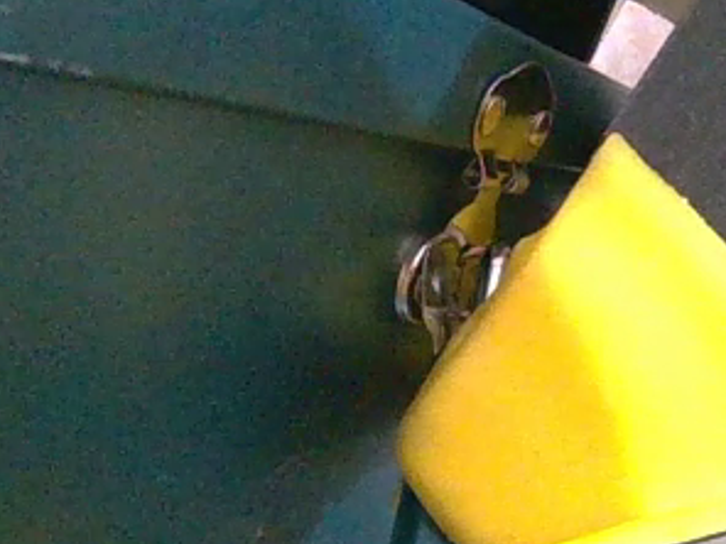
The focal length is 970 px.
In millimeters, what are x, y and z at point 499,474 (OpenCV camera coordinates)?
(13, 20, 92)

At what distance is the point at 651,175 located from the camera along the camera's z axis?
9.0 centimetres

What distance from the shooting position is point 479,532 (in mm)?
93

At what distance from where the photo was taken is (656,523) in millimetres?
85

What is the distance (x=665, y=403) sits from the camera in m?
0.084

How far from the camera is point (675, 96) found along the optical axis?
3.67 inches

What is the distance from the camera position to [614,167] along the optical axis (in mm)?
90

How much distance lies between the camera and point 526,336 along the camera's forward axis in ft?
0.301

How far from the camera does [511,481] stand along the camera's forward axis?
92 millimetres

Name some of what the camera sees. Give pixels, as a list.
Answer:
- metal hasp (504, 123)

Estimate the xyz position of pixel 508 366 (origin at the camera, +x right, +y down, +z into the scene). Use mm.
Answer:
(14, 9, 92)

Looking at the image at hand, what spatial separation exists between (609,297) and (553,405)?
1.1cm
